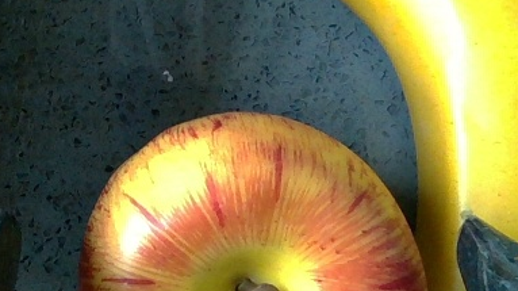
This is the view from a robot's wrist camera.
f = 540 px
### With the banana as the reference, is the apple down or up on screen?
down

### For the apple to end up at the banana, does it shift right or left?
right

